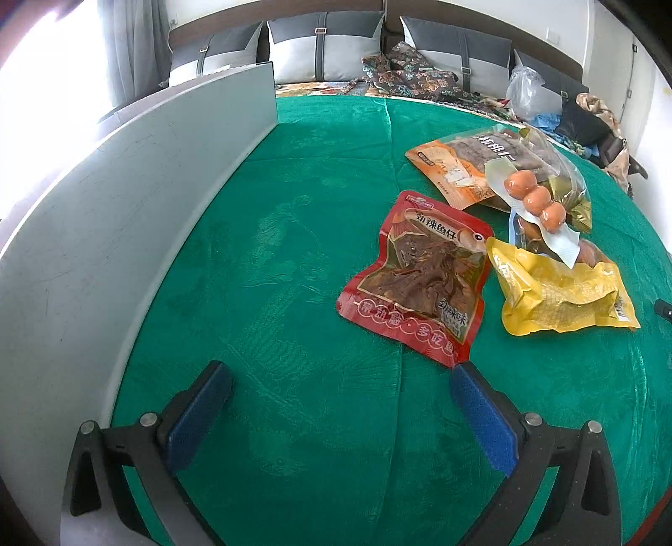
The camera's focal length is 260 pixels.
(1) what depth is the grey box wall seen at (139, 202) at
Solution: Approx. 4.4 inches
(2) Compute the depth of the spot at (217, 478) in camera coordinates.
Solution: Approx. 3.3 inches
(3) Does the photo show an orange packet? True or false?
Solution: True
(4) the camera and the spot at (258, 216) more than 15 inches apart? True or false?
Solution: False
